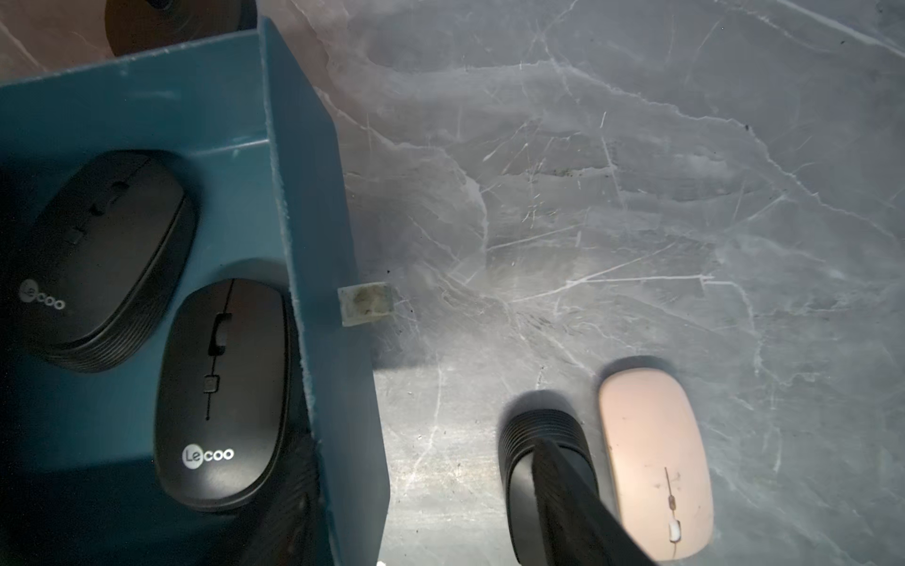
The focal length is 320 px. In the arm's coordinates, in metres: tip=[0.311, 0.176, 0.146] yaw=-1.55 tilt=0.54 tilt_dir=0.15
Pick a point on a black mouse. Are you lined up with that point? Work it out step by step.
Black mouse: pixel (224, 370)
Going straight down, the gripper lands at: (459, 366)
Offset right in the image ≈ -0.094 m
Offset up in the image ≈ 0.016 m
Image right, in the arm's axes = (cos(yaw), sin(yaw)) = (cos(-1.55), sin(-1.55)) = (0.021, -1.000)
Image up, in the arm's axes = (-sin(yaw), cos(yaw)) = (1.000, 0.021)
Move = offset right × image right + offset up × image up = -0.094 × (0.021, -1.000) + 0.016 × (1.000, 0.021) = (0.014, 0.094) m
New position = tip + move = (0.311, 0.176) + (0.014, 0.094) = (0.325, 0.270) m
Length of the move = √(0.014² + 0.094²) = 0.095 m
Lined up (within 0.02 m)? 0.095 ≥ 0.02, so no
